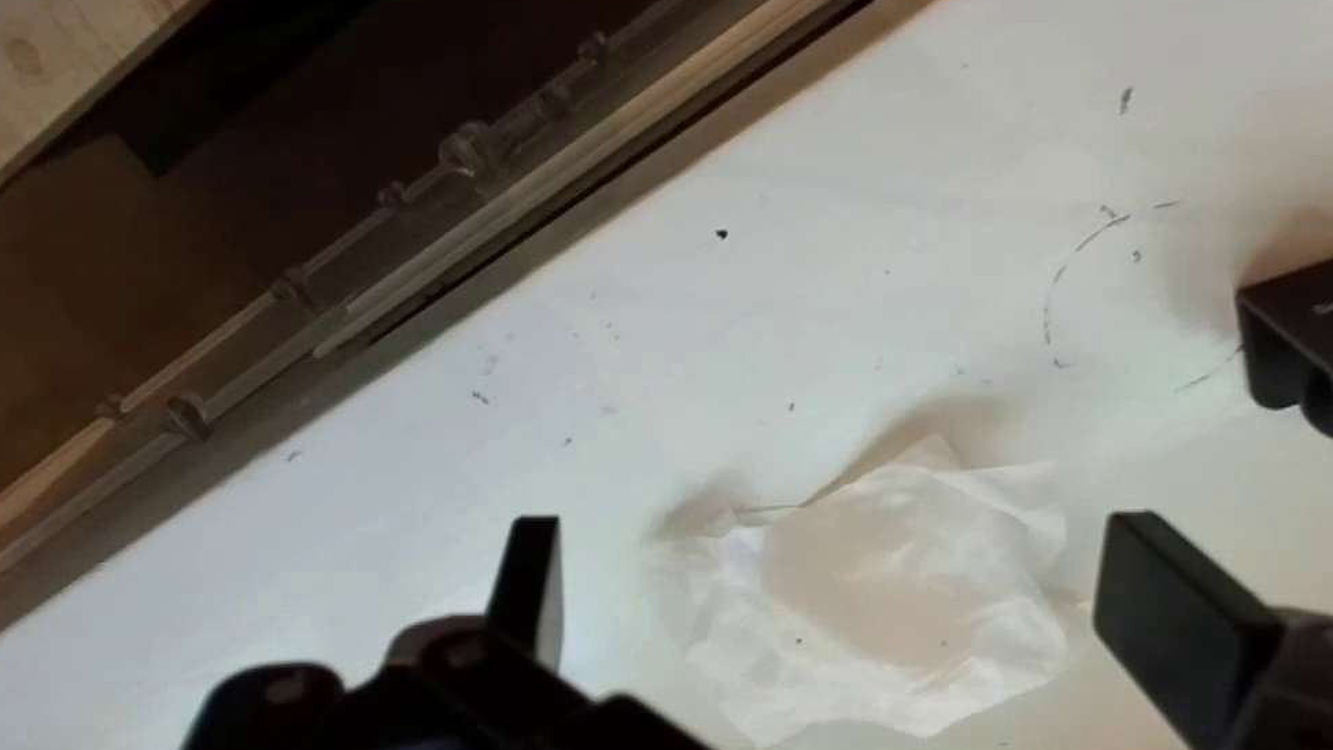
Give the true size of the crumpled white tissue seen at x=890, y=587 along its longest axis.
152mm

